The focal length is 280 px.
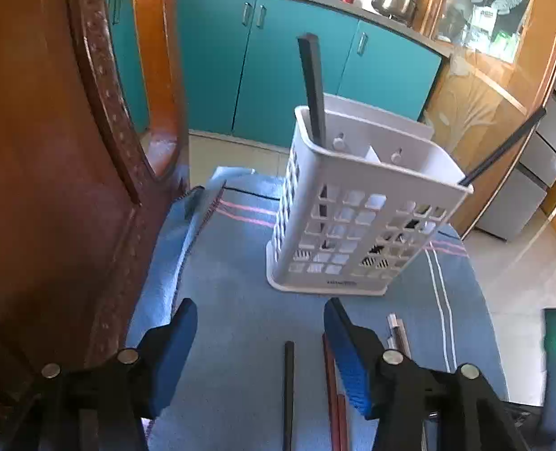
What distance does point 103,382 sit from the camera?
0.186 feet

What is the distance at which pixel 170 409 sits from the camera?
0.155 metres

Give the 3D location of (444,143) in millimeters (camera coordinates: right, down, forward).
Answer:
(701, -349, 977)

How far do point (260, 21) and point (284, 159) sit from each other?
63.8 cm

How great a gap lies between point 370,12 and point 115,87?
1.173m

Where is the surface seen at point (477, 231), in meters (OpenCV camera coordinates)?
(1.245, 0.021, 1.404)

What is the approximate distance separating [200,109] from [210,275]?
110.3 cm

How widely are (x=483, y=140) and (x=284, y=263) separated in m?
0.941

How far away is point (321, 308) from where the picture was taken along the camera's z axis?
0.836ft

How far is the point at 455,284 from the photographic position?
0.295m

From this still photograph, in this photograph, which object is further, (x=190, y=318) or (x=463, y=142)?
(x=463, y=142)

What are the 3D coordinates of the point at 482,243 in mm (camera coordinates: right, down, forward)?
(1224, 91, 1327)

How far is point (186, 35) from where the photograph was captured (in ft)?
2.947

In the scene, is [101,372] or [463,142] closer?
[101,372]

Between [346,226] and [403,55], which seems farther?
[403,55]

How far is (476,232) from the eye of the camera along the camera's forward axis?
1.395m

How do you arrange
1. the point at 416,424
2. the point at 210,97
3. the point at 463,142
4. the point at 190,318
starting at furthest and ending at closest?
1. the point at 210,97
2. the point at 463,142
3. the point at 190,318
4. the point at 416,424

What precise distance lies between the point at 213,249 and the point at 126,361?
0.639 feet

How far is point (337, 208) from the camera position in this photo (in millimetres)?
188

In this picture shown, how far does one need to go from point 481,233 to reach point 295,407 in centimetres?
176.9

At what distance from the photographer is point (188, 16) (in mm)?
843

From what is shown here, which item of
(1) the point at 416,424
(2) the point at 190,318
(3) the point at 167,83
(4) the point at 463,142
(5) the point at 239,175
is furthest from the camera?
(4) the point at 463,142

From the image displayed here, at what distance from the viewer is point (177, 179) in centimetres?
24.3
